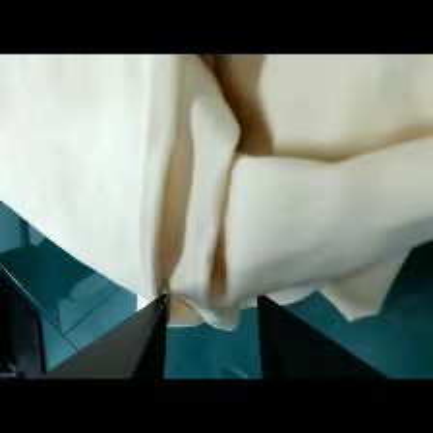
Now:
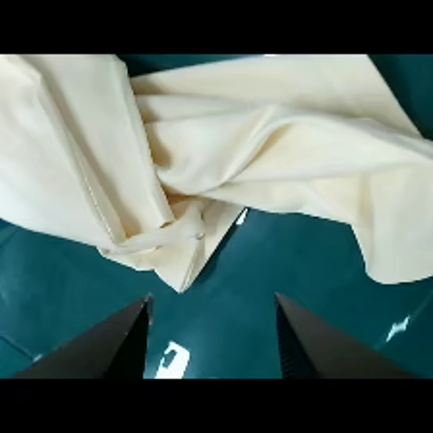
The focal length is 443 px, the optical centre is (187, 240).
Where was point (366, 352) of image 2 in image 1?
on the gripper
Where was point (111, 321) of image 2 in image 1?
on the gripper
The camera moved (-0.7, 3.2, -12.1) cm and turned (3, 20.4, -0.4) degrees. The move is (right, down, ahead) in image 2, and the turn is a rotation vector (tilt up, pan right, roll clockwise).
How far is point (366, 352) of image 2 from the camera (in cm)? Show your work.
Same point in image 1: it moves with the camera, so can't triangulate
Depth: about 11.9 cm
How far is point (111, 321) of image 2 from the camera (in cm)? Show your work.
Same point in image 1: it moves with the camera, so can't triangulate
Depth: about 13.9 cm
